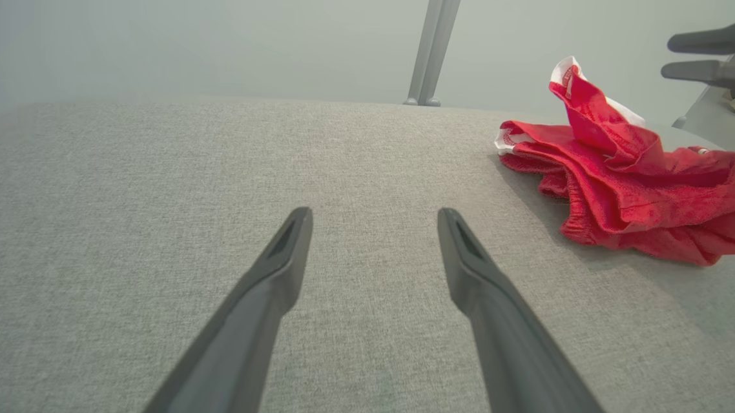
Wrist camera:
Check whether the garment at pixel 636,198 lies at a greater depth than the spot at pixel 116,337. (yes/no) Yes.
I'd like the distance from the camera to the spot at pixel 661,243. Approximately 23.0 cm.
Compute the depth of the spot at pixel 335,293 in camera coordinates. Approximately 17.7 cm.
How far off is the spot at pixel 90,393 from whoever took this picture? Approximately 12.7 cm.
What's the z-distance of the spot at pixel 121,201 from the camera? Approximately 20.5 cm.
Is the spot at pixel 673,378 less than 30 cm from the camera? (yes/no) Yes.
